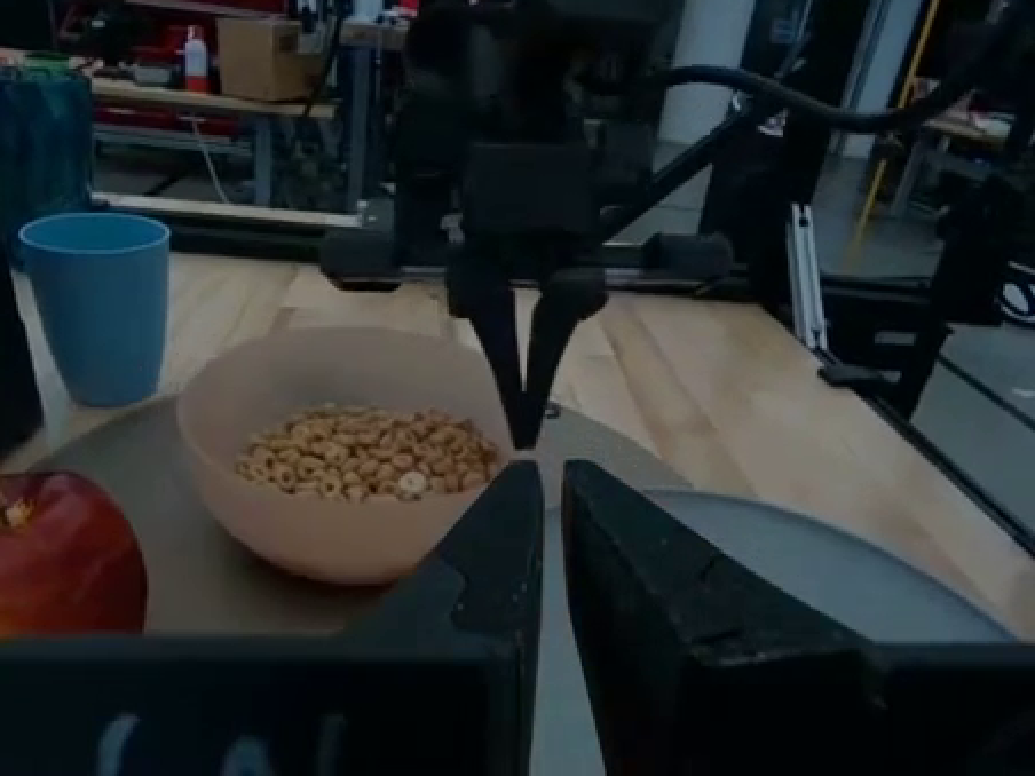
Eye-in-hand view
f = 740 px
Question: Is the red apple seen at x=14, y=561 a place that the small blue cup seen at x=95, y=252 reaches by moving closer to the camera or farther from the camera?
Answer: closer

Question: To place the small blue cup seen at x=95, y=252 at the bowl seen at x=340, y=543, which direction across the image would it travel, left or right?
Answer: right

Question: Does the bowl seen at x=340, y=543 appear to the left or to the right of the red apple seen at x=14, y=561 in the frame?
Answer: right

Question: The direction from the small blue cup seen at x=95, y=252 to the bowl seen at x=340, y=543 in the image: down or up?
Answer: down

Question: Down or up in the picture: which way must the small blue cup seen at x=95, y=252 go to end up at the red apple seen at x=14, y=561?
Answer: down

